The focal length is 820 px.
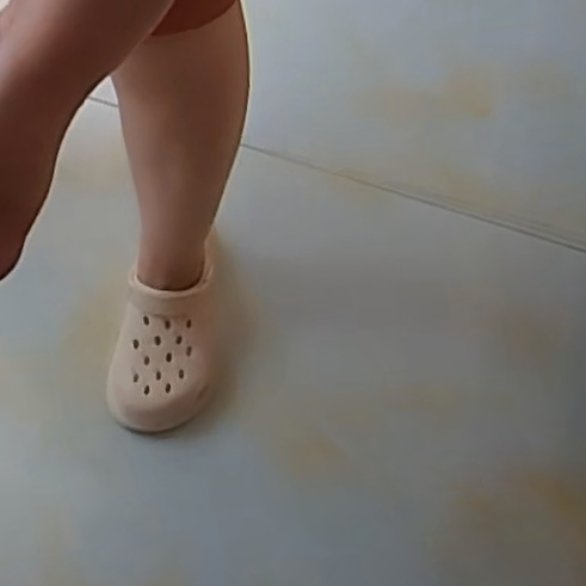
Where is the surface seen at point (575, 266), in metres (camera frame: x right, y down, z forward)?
(0.402, -0.037, 1.226)

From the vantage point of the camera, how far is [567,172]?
1370 mm

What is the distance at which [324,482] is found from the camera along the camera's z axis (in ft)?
3.35

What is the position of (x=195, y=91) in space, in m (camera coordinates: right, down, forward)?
(-0.074, -0.152, 0.615)

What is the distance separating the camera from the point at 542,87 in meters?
1.45

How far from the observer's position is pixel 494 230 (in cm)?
132.0

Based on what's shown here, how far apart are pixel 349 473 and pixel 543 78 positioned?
2.635 feet

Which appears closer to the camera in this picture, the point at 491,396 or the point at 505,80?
the point at 491,396

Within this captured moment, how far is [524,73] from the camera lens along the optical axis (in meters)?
1.48

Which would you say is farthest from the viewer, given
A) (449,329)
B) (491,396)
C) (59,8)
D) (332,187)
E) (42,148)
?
(332,187)

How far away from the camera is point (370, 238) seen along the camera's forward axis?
4.523ft

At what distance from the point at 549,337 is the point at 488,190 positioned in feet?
1.20

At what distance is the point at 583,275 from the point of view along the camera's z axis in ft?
3.98

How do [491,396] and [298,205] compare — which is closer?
[491,396]

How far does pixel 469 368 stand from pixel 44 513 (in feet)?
2.12

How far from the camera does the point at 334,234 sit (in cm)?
141.6

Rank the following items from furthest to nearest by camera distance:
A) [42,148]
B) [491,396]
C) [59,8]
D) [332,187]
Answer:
[332,187] → [491,396] → [42,148] → [59,8]

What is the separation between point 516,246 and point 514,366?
8.29 inches

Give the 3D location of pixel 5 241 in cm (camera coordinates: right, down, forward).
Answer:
(-14.2, -2.5, 39.1)

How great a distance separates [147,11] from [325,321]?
3.233 feet

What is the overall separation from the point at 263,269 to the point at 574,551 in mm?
690

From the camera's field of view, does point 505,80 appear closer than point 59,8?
No

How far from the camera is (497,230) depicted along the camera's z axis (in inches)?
51.91
